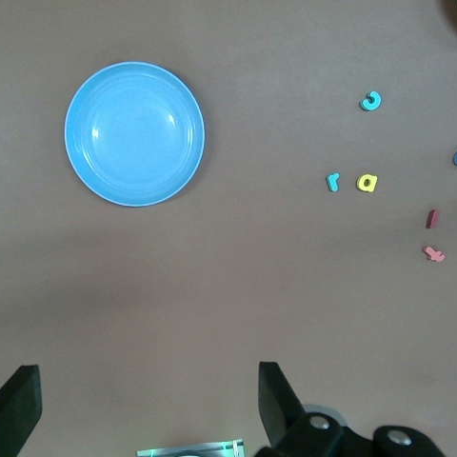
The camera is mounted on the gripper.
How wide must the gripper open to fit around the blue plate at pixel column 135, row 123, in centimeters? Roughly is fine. 20
